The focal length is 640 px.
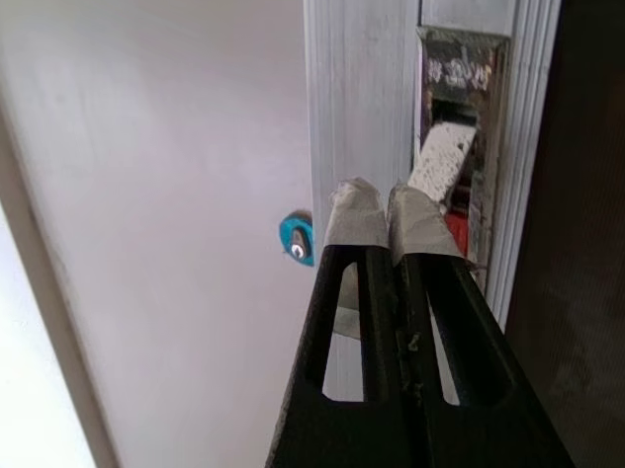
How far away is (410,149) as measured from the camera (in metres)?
0.202

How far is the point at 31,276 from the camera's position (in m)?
0.952

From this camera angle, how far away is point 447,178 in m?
0.182

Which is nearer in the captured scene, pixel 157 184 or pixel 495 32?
pixel 495 32

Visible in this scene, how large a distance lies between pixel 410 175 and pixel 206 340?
62.7cm

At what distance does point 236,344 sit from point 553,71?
2.058ft

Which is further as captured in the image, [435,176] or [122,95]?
[122,95]

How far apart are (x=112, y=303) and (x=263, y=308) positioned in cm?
31.9

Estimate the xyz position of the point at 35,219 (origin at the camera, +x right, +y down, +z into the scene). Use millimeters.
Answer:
(-397, -21, 925)

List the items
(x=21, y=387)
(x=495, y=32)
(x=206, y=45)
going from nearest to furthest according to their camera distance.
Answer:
(x=495, y=32), (x=206, y=45), (x=21, y=387)

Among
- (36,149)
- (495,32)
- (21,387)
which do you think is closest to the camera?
(495,32)

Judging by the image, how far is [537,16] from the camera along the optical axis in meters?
0.162

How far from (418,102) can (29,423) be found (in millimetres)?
1317

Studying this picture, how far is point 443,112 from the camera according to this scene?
7.35 inches

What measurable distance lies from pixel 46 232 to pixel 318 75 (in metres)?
0.810

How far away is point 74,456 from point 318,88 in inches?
47.01

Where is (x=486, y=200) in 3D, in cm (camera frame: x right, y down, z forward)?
(5.3, -1.0, 19.4)

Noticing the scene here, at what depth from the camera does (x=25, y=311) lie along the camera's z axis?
3.340ft

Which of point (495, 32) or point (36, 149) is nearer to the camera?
point (495, 32)

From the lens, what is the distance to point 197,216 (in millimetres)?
678

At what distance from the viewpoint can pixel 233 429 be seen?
0.864m

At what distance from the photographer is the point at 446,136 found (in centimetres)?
18.4

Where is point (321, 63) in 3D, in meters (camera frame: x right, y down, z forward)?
(0.003, -0.056, 0.208)
